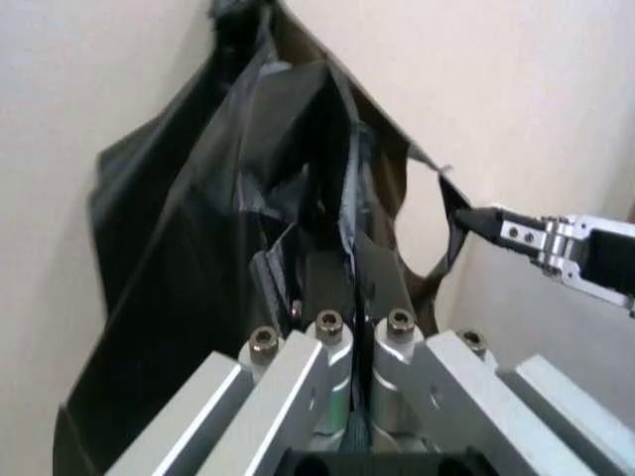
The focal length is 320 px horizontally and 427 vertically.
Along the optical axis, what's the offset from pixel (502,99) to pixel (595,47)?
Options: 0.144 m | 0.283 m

0.144 m

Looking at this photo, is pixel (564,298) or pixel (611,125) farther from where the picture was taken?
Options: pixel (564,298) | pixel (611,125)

pixel (611,125)

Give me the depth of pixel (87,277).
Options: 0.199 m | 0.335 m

0.335 m

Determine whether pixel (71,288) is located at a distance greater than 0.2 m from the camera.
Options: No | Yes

Yes

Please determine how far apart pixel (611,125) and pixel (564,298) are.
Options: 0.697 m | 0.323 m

0.697 m

